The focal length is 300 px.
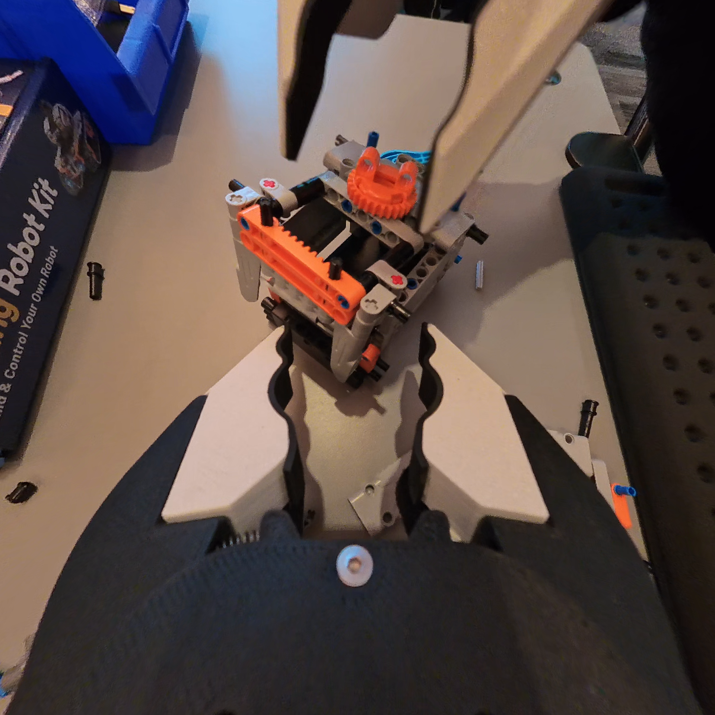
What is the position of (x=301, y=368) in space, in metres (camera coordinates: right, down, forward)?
(-0.035, 0.007, 0.187)

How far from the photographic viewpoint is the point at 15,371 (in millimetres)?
154

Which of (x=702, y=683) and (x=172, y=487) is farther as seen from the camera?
(x=702, y=683)

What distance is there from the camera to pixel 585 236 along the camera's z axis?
0.753 ft

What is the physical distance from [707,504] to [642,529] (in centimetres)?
3.3

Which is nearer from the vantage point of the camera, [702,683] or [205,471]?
[205,471]

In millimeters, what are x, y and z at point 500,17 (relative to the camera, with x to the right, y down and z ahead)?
(33, -79, 69)

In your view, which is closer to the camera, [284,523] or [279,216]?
[284,523]

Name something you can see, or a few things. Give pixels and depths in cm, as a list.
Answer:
- grey triangular panel (375, 499): 15.9 cm

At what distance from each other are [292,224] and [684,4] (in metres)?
0.243

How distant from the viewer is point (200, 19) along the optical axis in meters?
0.300

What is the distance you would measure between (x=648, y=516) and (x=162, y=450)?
24.1 centimetres

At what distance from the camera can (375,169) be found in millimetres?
117

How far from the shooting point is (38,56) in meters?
0.178

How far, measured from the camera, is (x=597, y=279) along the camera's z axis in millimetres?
216

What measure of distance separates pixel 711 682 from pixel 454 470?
0.203 meters

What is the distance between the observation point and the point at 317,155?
251 millimetres

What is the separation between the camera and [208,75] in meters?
0.273
